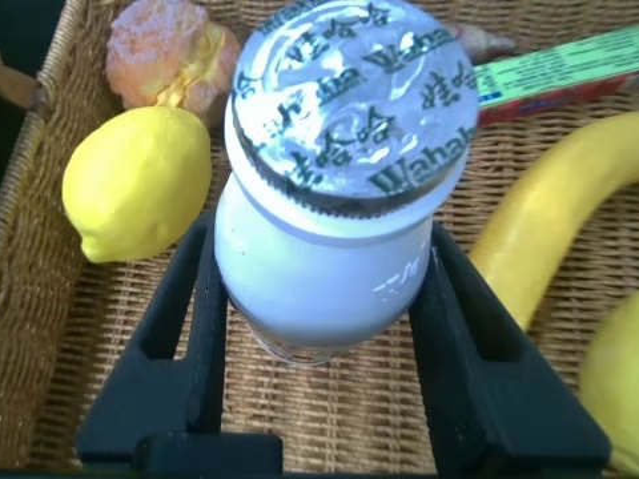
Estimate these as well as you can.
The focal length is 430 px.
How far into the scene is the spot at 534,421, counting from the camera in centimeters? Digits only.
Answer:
8.1
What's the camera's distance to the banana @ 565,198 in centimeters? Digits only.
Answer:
20.5
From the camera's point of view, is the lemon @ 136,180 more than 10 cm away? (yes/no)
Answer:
Yes.
